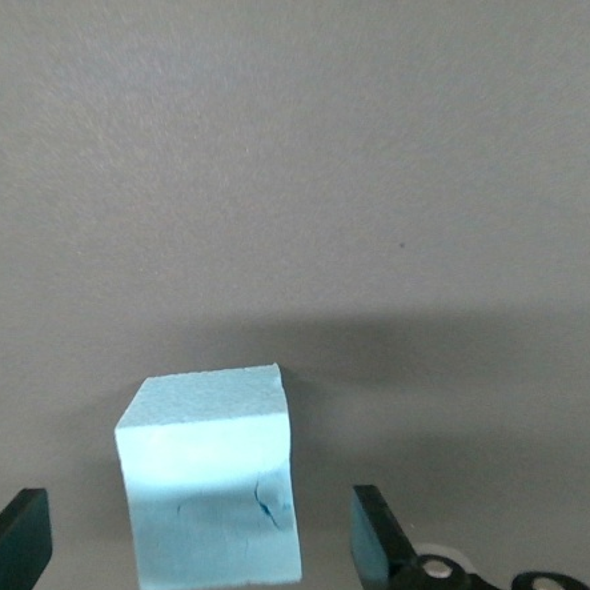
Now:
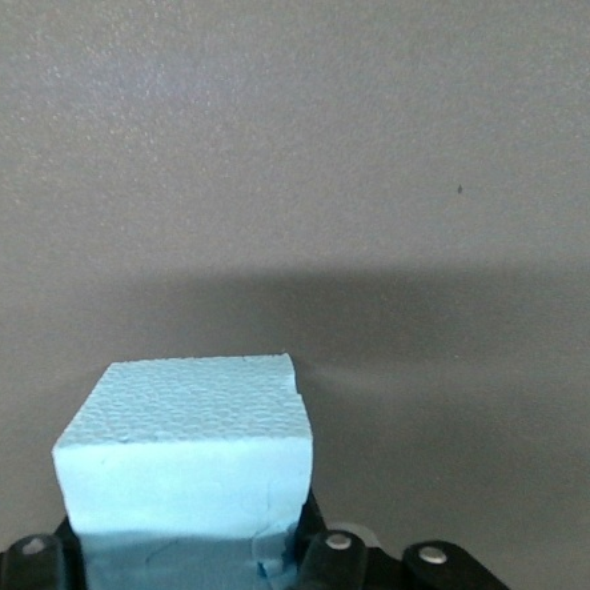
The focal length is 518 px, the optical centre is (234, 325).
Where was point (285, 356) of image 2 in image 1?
[274, 365]
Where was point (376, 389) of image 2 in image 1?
[345, 392]
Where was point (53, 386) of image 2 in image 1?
[101, 391]
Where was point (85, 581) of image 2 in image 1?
[134, 522]
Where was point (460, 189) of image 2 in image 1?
[402, 245]
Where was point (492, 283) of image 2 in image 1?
[428, 312]
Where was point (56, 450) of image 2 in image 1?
[117, 430]
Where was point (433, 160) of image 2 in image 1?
[382, 224]
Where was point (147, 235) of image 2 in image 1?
[174, 277]
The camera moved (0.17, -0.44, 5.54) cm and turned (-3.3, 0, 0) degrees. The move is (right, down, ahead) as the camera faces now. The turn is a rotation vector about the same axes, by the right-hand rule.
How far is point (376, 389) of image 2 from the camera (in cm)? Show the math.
Match in image 1: (345, 392)
Lens distortion: small
Without the rotation = (345, 392) rotated by (3.3, 0, 0) degrees = (344, 362)
Shift in x = 344 − 376 = -32 px
Pixels from centre = 344 − 234 = 110 px
Depth = (focal length × move right − pixels from centre × move ahead) / shift = (518 × 0.17 − 110 × 5.54) / (-32) = (88.06 − 609.4) / (-32) = -521.34 / (-32) = 16.3 cm
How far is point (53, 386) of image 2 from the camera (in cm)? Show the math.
Match in image 1: (101, 391)
Lens distortion: small
Without the rotation = (101, 391) rotated by (3.3, 0, 0) degrees = (102, 361)
Shift in x = 102 − 53 = 49 px
Pixels from centre = 102 − 234 = -132 px
Depth = (focal length × move right − pixels from centre × move ahead) / shift = (518 × 0.17 − (-132) × 5.54) / 49 = (88.06 − (-731.28)) / 49 = 819.34 / 49 = 16.7 cm
